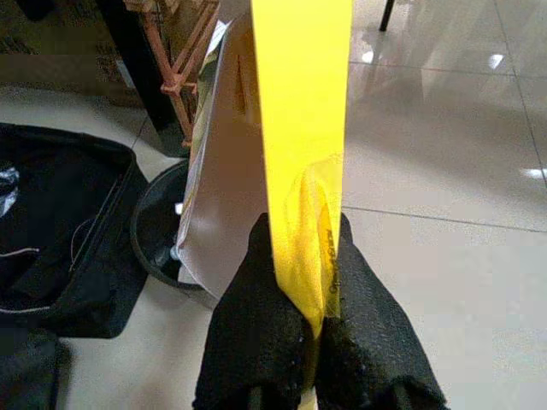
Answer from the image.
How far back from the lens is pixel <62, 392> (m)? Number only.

0.654

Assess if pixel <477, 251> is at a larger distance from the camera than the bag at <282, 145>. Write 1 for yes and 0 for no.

1

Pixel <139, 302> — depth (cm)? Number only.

72.2

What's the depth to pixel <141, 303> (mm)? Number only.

722

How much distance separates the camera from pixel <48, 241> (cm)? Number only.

59.7

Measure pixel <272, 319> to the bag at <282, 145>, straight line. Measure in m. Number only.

0.029

